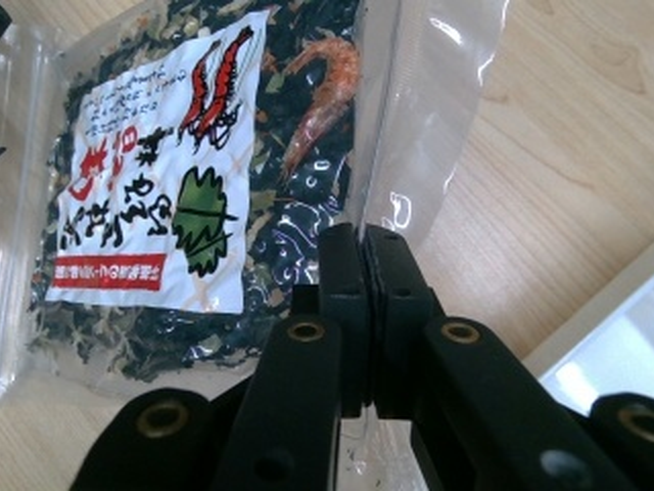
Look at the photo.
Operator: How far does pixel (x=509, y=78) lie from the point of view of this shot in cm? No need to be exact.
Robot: 24 cm.
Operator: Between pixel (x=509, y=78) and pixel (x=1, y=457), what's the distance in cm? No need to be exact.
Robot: 32 cm.
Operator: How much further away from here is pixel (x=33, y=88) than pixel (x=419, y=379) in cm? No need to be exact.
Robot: 16 cm.
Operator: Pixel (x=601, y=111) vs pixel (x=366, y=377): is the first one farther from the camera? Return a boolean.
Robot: True
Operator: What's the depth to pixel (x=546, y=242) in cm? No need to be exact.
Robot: 23 cm.
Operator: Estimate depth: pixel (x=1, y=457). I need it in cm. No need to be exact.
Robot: 20 cm.
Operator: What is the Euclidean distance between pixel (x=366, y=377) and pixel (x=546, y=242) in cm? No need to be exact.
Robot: 18 cm.
